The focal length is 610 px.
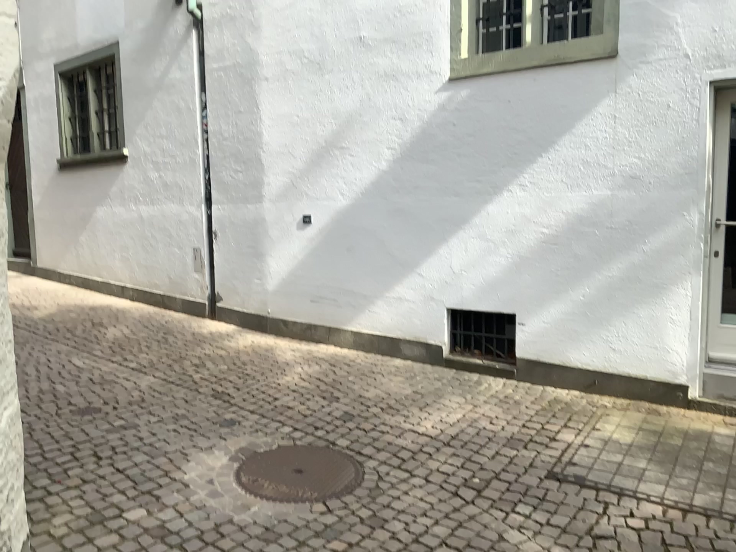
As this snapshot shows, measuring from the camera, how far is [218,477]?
11.5ft

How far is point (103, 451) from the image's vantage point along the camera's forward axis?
3729mm

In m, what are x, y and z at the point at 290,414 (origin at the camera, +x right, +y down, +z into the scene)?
(-0.53, 1.02, 4.52)

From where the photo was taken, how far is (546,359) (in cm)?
466

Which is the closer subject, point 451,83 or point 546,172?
point 546,172

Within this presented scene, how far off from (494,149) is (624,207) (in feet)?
3.51

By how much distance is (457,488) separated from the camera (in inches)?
134

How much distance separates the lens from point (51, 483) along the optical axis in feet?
10.8

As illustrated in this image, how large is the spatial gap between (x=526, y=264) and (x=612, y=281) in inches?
25.2

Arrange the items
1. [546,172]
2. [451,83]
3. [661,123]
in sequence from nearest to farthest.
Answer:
[661,123]
[546,172]
[451,83]

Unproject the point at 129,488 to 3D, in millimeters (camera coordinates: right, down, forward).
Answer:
(-1244, 1137, 3279)

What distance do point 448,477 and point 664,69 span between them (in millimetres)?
2964

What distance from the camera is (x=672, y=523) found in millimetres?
2947

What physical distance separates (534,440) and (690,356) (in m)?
1.21

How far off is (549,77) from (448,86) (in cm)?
82

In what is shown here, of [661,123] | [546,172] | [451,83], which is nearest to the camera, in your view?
[661,123]

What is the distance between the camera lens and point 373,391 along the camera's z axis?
4945 millimetres

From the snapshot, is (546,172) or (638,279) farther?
(546,172)

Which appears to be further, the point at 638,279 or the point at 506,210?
the point at 506,210

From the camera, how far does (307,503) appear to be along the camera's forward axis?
325 centimetres

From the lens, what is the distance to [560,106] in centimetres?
445

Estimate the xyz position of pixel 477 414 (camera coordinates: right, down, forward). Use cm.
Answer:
(83, 99, 439)

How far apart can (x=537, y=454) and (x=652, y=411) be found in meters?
1.03
